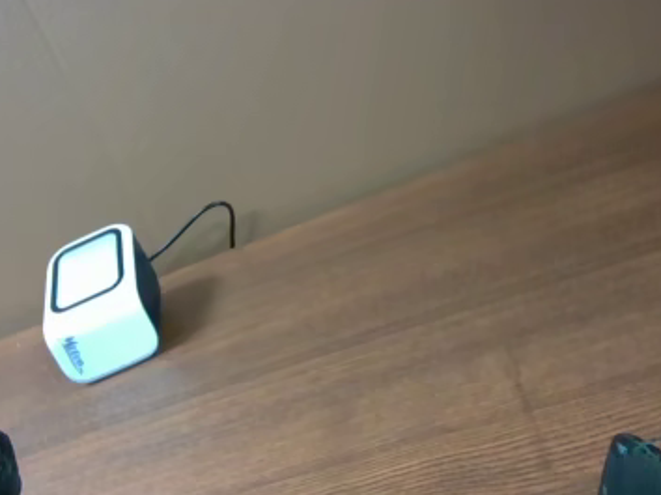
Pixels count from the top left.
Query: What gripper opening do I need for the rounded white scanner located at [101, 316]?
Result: My estimate is 10.0 centimeters.
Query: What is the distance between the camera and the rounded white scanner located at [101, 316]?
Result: Close to 50.1 centimeters.
